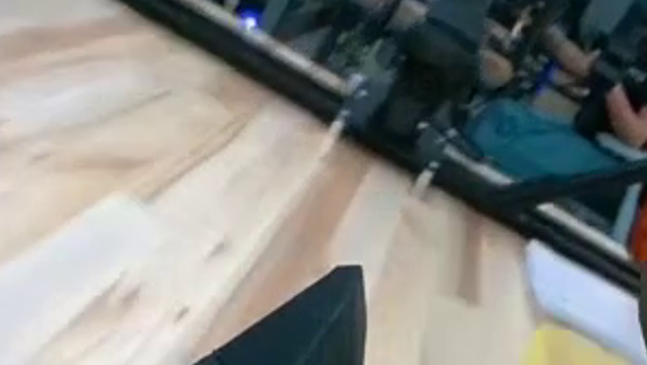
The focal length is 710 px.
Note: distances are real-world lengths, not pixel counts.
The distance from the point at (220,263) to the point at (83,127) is 0.15 m.
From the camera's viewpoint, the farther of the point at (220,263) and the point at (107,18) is the point at (107,18).
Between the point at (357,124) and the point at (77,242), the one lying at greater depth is the point at (357,124).
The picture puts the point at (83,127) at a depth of 0.51 m.
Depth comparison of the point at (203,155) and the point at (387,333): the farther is the point at (203,155).
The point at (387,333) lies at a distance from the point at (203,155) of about 0.20 m.
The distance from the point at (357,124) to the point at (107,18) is 0.26 m.
